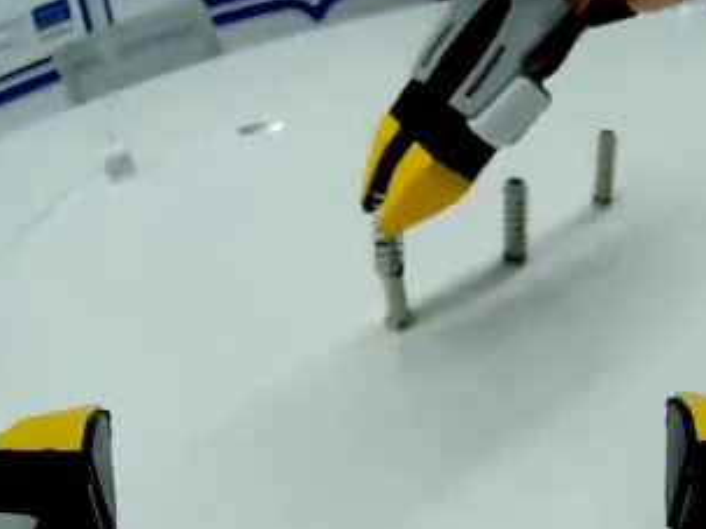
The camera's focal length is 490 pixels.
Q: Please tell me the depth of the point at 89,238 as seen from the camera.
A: 42.7 centimetres
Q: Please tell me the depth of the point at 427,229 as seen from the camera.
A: 35.5 centimetres
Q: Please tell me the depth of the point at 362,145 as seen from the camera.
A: 49.4 centimetres
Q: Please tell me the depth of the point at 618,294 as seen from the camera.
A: 26.3 centimetres
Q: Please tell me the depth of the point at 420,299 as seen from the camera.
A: 29.9 centimetres
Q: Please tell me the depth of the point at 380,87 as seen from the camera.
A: 64.2 centimetres
